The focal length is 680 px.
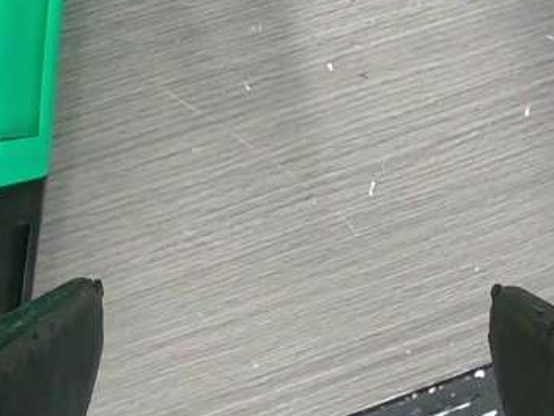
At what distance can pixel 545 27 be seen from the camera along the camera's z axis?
288 mm

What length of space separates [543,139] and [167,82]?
171 millimetres

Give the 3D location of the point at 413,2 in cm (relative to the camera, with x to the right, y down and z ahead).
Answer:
(5.5, -8.3, 27.3)

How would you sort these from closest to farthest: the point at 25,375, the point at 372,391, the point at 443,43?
1. the point at 25,375
2. the point at 443,43
3. the point at 372,391

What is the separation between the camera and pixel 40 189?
0.775 ft

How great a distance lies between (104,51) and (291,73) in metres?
0.072

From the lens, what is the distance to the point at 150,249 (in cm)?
28.8

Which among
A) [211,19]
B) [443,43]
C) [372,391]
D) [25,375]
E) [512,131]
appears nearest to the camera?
[25,375]

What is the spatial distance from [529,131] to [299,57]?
11.4 centimetres

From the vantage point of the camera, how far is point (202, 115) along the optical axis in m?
0.272

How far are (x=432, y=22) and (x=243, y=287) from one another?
0.138m

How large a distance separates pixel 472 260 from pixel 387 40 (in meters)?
0.116

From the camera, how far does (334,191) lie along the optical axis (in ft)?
0.969

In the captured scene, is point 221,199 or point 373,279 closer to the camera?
point 221,199

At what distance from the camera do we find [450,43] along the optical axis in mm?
282

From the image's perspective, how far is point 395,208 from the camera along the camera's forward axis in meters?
0.305

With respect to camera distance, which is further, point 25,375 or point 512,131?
point 512,131

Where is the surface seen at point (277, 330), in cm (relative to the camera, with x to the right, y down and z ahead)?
(0.1, 5.6, 31.5)

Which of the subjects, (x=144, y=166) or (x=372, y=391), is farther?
(x=372, y=391)

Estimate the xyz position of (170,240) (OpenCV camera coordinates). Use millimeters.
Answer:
(-44, 14, 288)

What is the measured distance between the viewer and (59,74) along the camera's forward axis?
0.839ft

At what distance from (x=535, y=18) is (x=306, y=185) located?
0.121m

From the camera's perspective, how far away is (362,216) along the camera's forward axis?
11.91 inches
